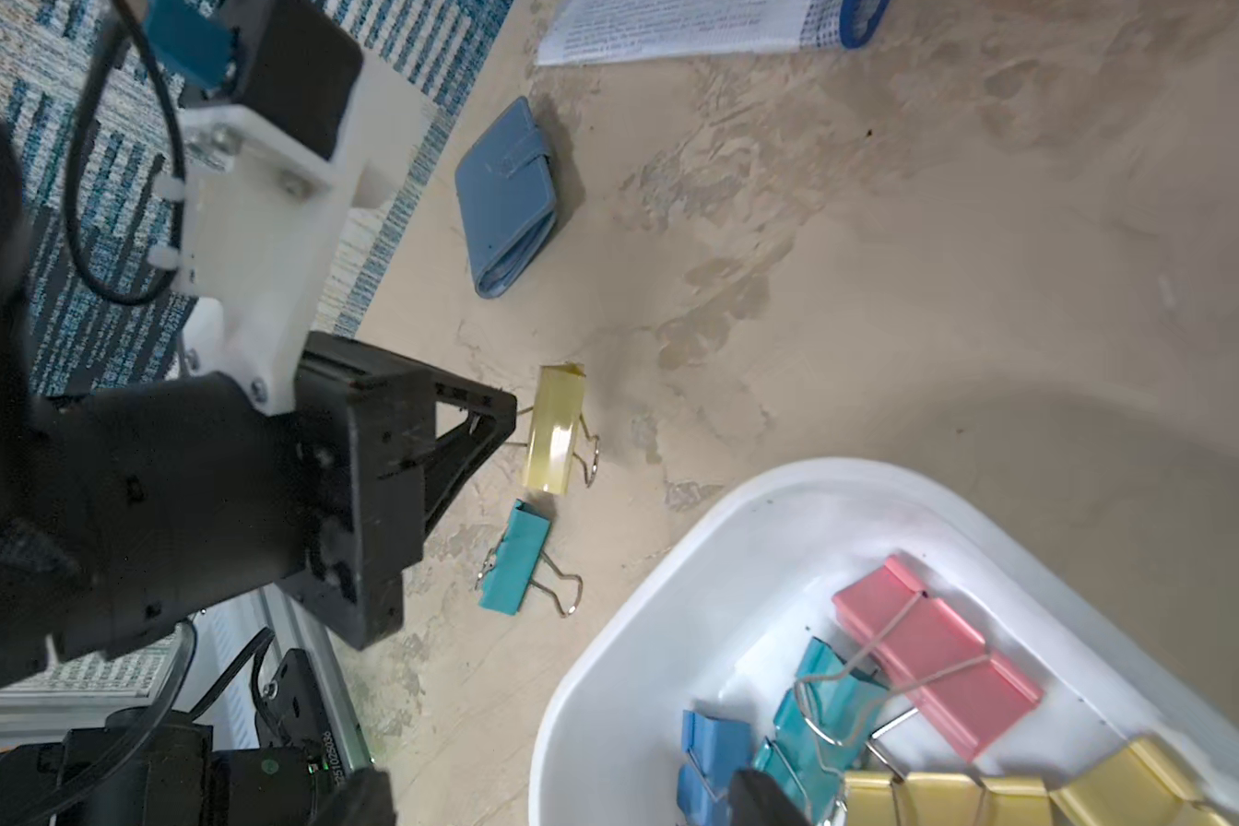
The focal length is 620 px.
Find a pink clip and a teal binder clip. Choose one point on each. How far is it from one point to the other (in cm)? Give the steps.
Pink clip: pixel (983, 698), depth ≈ 17.1 cm
Teal binder clip: pixel (515, 556), depth ≈ 31.4 cm
Difference in the image plane ≈ 13.9 cm
Depth difference = 31.4 - 17.1 = 14.3 cm
Distance = sqrt(difference in the image plane^2 + depth difference^2) = sqrt(13.9^2 + 14.3^2) = 19.9 cm
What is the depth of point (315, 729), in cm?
41.2
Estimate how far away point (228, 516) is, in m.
0.139
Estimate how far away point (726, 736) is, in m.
0.213
